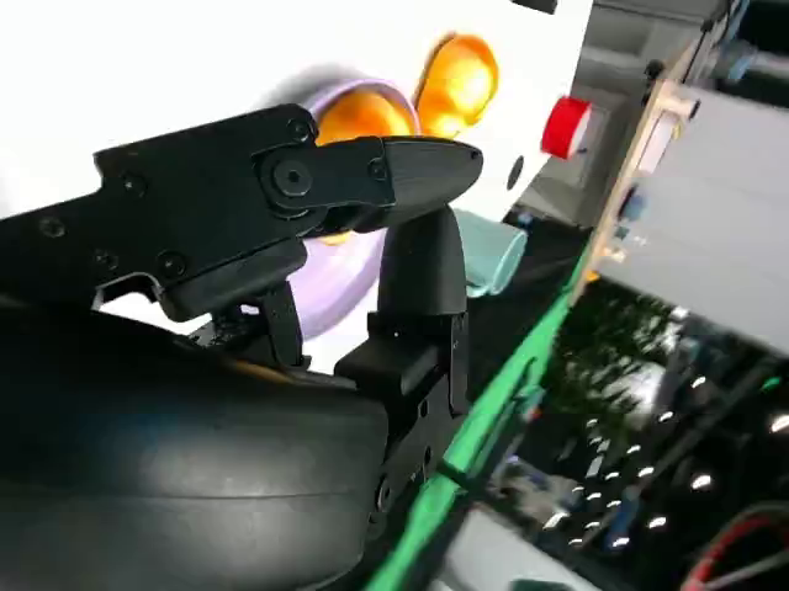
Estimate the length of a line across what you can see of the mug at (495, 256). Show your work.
Real size ≈ 8.5 cm
Edges: (490, 221), (501, 292)
Size in the image = sqrt((501 - 490)^2 + (292 - 221)^2) = 72 px
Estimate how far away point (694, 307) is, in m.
2.35
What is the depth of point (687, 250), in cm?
217.9
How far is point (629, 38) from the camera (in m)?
2.00
